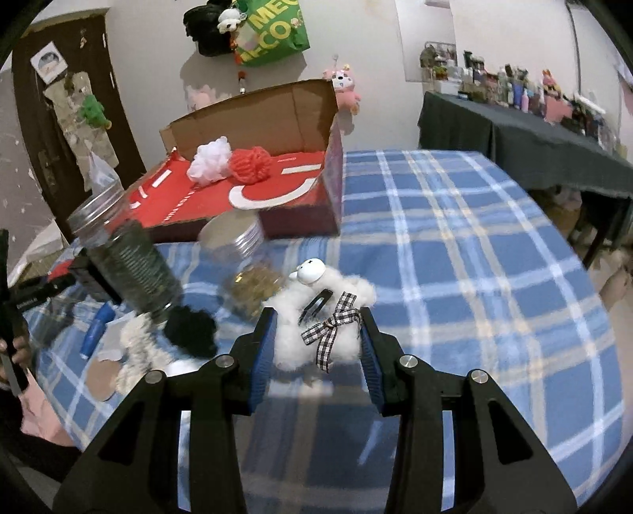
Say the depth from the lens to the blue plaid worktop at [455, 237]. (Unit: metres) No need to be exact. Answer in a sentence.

From where the picture was taken, the blue plaid worktop at [455, 237] is about 0.21 metres away.

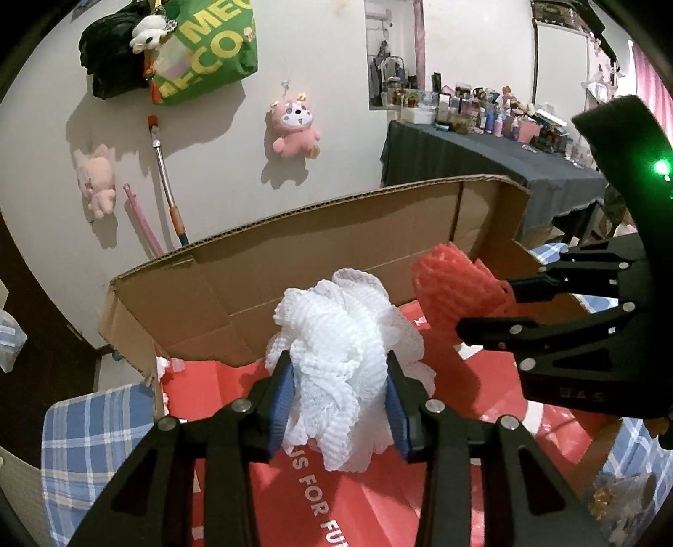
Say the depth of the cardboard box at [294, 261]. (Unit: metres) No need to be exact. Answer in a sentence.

From where the picture was taken, the cardboard box at [294, 261] is about 0.18 metres away.

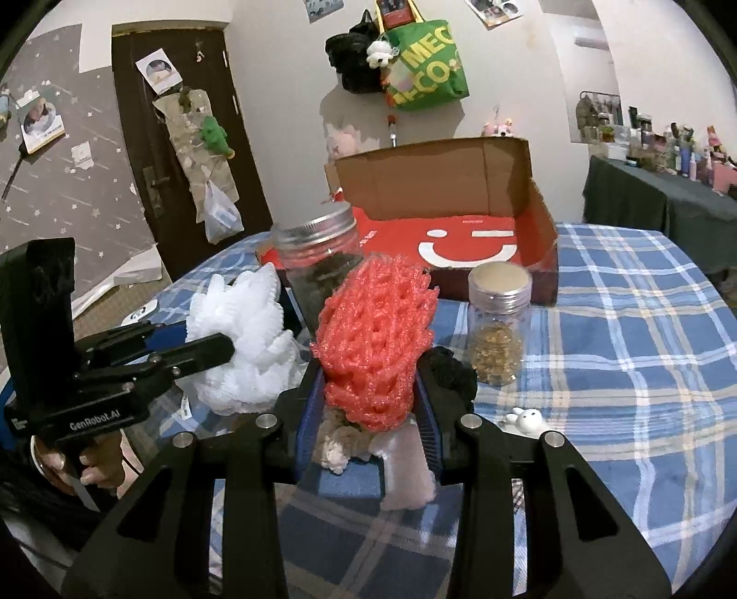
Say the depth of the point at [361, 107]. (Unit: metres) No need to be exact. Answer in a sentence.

From where the picture was taken, the point at [361, 107] is about 1.16 metres away.

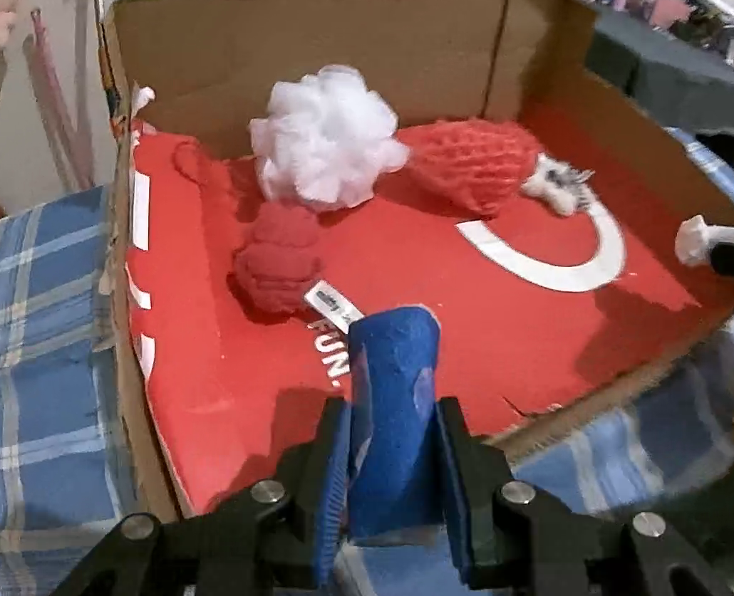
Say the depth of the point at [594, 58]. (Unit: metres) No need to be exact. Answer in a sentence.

From where the picture was taken, the point at [594, 58] is about 0.66 metres away.

